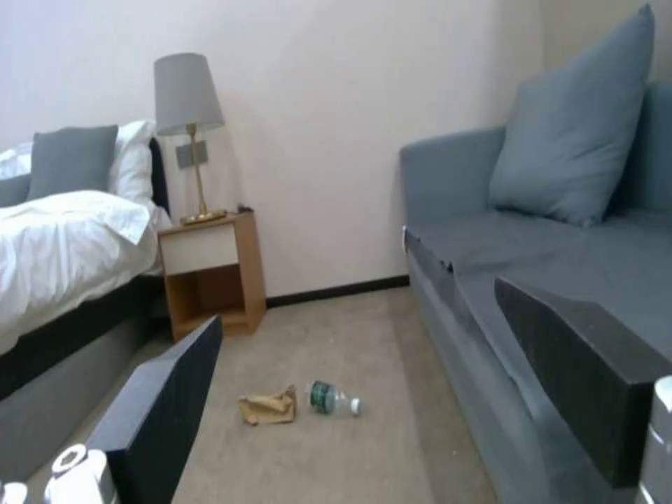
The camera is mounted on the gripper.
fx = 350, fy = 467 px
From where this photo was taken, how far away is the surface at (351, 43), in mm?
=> Roughly 1740 mm.
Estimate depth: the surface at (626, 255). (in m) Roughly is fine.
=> 0.71 m or so.
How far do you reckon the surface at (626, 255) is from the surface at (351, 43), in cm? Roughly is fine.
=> Close to 140 cm.
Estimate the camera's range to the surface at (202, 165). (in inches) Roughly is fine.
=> About 74 in.
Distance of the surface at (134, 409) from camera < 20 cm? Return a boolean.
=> True
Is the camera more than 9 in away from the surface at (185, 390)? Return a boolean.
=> False
